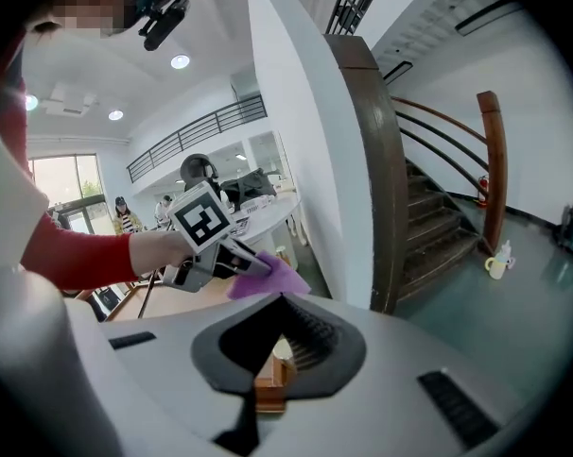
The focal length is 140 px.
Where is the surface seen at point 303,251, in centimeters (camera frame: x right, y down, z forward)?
(19.7, 26.2, 159.6)

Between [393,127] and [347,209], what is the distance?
0.28 m

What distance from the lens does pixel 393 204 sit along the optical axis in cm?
37.9

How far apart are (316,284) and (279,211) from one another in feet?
2.68

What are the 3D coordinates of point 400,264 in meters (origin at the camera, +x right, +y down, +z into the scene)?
(0.439, 0.143, 0.463)

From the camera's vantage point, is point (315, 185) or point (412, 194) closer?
point (315, 185)

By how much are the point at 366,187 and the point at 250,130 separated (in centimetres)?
396.3

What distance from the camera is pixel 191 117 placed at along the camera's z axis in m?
3.00

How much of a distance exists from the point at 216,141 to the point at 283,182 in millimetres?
3138

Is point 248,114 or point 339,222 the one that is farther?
point 248,114

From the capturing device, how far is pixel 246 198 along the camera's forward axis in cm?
88.5

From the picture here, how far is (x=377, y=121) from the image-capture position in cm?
28.9

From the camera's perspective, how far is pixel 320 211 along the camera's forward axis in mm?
639

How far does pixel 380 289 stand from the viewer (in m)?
0.49

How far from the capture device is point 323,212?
56.9 cm

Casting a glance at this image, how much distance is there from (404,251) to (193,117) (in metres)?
5.19

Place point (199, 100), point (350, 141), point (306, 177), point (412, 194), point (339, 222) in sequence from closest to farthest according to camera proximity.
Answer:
point (350, 141) → point (339, 222) → point (306, 177) → point (412, 194) → point (199, 100)

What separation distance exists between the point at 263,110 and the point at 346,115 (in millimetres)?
4129

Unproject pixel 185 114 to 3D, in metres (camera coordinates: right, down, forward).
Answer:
(-2.933, -3.307, 2.940)

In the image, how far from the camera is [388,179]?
0.35 metres

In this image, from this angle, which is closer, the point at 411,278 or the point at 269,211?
the point at 269,211

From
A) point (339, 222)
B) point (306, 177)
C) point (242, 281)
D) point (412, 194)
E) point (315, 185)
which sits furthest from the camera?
point (412, 194)

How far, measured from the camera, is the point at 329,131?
12.16 inches
